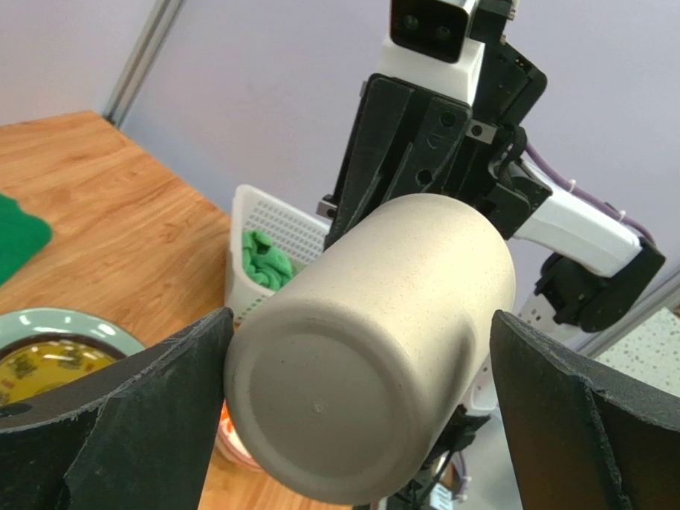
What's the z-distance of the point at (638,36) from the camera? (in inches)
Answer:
28.2 in.
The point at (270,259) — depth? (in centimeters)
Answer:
74.9 cm.
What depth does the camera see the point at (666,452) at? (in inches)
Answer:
2.4 in.
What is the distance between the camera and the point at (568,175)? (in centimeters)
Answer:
81.4 cm.
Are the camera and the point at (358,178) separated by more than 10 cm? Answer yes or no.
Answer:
Yes.
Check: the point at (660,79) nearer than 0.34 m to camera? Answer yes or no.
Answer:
No.
